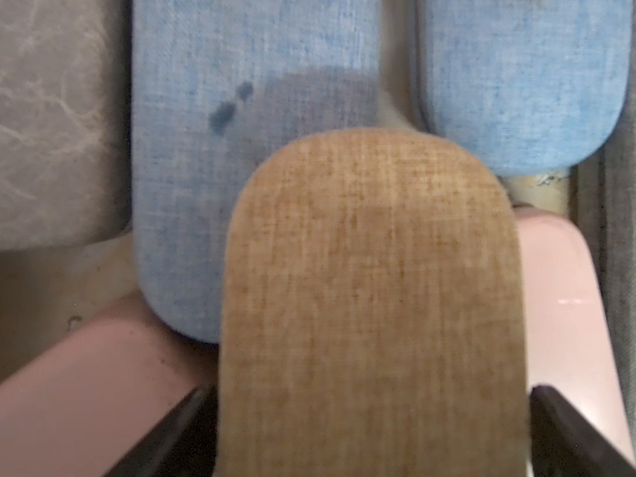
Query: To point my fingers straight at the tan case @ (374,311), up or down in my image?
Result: Up.
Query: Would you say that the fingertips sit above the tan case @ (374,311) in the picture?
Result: No.
